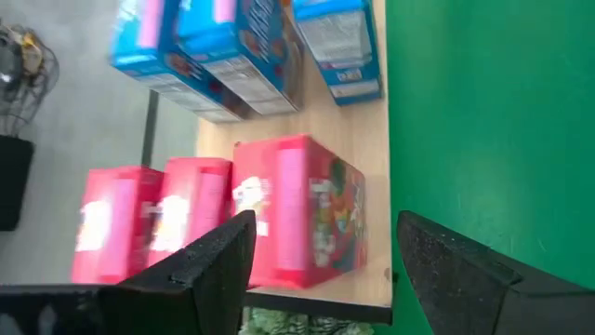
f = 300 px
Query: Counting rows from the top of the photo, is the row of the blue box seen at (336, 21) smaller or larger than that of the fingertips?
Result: Smaller.
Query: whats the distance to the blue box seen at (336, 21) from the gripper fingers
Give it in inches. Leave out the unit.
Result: 4.4
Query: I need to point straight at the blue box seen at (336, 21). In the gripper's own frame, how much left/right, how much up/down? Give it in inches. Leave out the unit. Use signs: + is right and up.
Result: [0.3, 3.0]
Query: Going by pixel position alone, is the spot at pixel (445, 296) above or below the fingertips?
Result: Below.
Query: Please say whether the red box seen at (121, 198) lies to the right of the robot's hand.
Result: No.
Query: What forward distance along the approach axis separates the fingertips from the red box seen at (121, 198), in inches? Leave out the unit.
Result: 2.4
